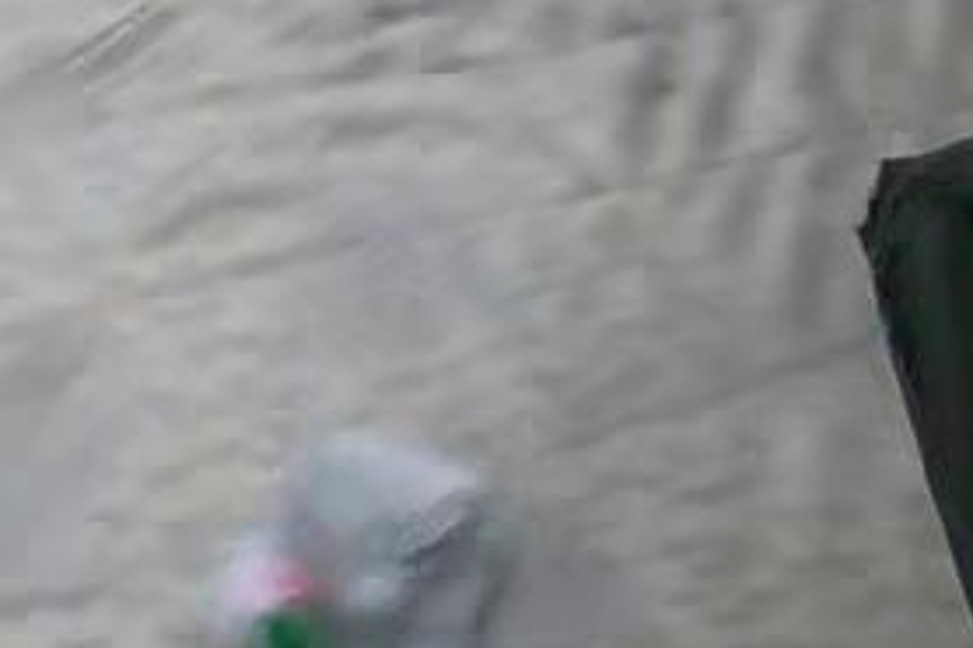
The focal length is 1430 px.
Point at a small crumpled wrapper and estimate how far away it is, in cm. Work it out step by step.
Position in the image: (358, 604)
Edge pixels: (226, 583), (489, 619)
Size in pixels = √((489 − 226)² + (619 − 583)²) = 265 px
True size ≈ 6.6 cm
Depth = focal length × true size ÷ size in pixels = 1430 × 6.6 ÷ 265 = 35.6 cm
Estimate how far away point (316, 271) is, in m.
0.46
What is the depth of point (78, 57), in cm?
56.5
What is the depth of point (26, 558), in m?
0.36
